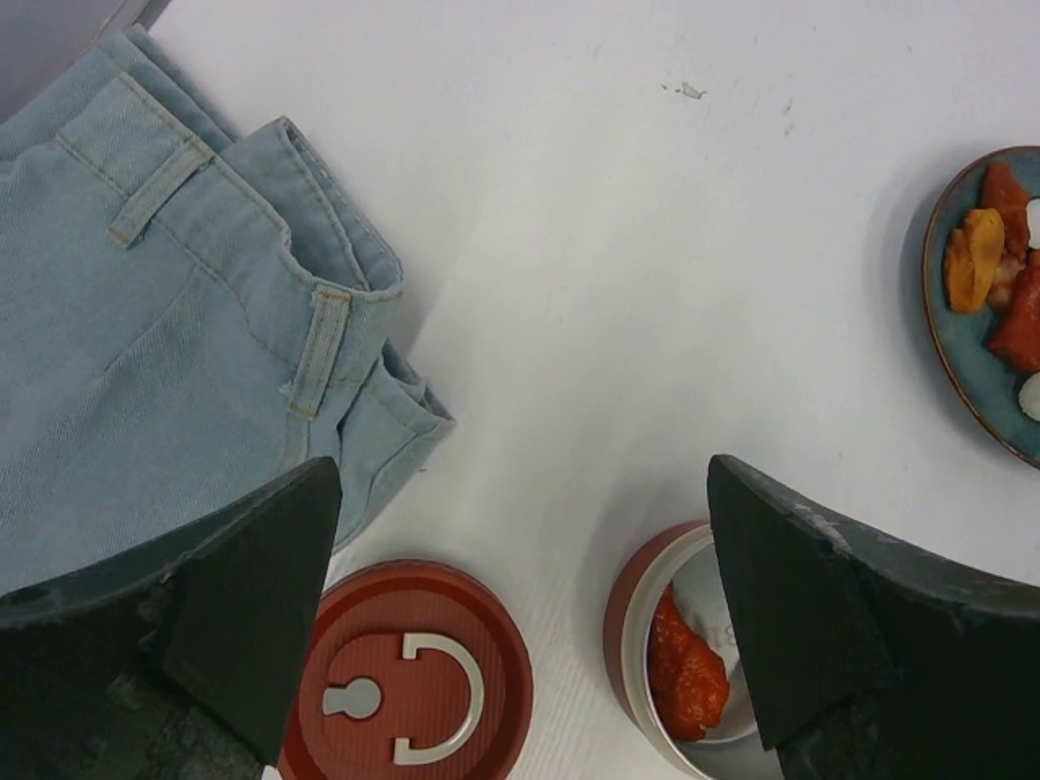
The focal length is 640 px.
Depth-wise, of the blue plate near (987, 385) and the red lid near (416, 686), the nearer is the red lid.
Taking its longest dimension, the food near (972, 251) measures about 6.3 centimeters.
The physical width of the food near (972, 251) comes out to 2.8 centimeters.
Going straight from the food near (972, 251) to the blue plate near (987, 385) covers 8.0 centimeters.
